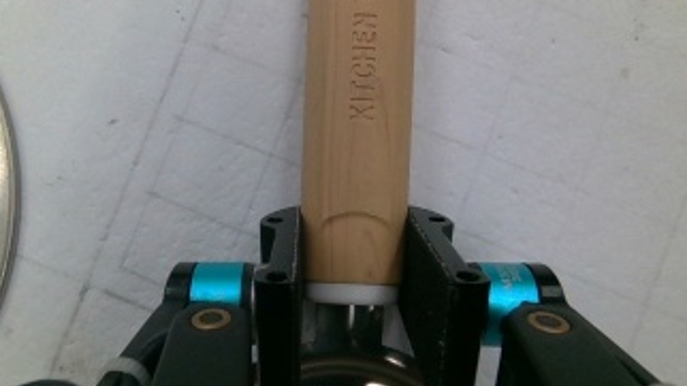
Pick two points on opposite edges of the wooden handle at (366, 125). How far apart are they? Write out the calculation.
True size ≈ 1.9 cm
Edge pixels: (305, 123), (410, 127)
Apparent size = √((410 − 305)² + (127 − 123)²) = 105 px
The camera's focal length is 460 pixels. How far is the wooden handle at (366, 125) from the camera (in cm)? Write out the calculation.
Depth = focal length × true size ÷ apparent size = 460 × 1.9 ÷ 105 = 8.3 cm
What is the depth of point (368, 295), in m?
0.083
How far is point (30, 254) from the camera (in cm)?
11.3
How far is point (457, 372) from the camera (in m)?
0.073
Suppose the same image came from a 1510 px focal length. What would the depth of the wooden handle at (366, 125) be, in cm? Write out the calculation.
Depth = focal length × true size ÷ apparent size = 1510 × 1.9 ÷ 105 = 27.3 cm
